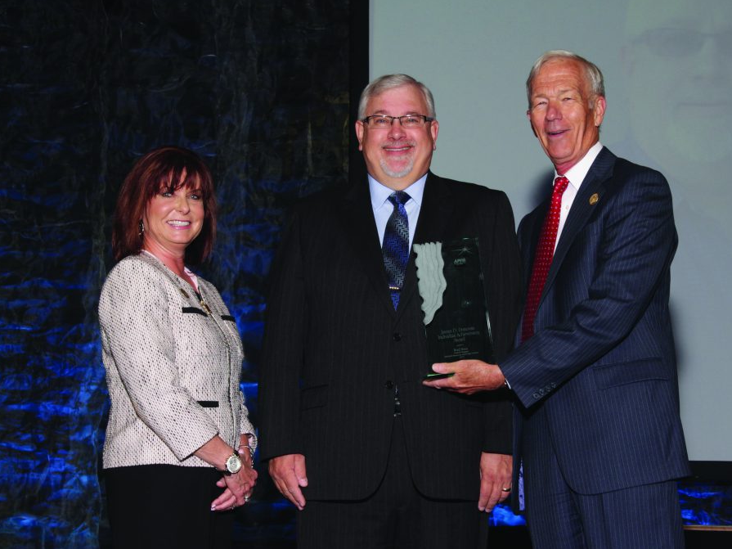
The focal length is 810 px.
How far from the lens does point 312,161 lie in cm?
376

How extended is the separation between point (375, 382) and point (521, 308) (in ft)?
1.42

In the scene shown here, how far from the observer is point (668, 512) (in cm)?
186

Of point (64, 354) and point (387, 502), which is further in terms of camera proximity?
point (64, 354)

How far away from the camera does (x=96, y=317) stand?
3.79 metres

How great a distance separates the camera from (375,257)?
2086 mm

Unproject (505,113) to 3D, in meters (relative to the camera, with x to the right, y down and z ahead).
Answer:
(0.60, -0.69, 3.44)

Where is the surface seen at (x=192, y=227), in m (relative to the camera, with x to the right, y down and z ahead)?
(-0.47, -0.13, 2.19)

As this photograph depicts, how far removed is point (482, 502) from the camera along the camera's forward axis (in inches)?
79.1

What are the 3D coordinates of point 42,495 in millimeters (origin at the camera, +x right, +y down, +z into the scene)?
(-1482, 1011, 3715)

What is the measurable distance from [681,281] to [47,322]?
2.84 m

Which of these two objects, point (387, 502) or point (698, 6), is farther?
point (698, 6)

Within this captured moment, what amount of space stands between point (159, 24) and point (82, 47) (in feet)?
1.25

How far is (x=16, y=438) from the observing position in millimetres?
3738

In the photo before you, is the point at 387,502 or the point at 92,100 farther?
the point at 92,100

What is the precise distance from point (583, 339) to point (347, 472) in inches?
25.8

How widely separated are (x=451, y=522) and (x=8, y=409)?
2570mm

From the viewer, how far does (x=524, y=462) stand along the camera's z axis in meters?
2.08

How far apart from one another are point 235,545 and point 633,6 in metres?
2.94

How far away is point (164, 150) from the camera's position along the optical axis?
219cm

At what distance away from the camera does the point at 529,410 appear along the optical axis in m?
2.06
